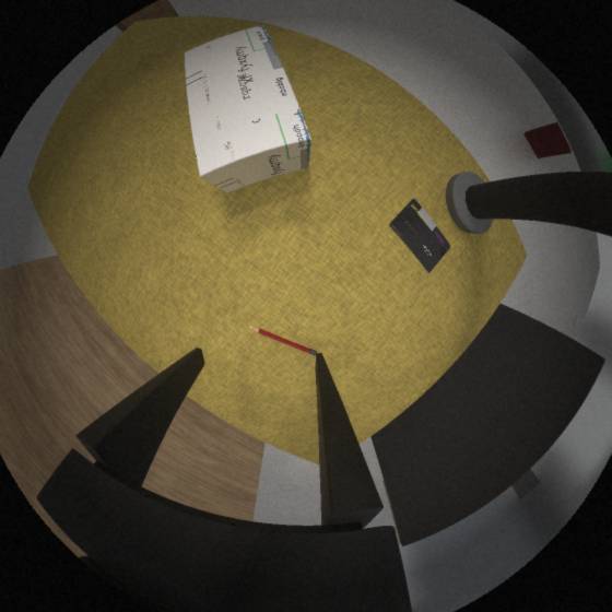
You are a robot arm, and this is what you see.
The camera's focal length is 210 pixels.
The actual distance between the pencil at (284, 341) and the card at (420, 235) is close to nine inches.
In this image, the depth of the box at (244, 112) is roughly five inches.
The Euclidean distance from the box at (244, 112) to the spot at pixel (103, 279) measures thirteen inches.
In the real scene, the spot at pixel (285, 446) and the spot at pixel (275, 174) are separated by seventeen inches, point to point.
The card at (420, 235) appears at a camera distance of nine inches.
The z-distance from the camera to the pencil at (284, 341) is ten inches.
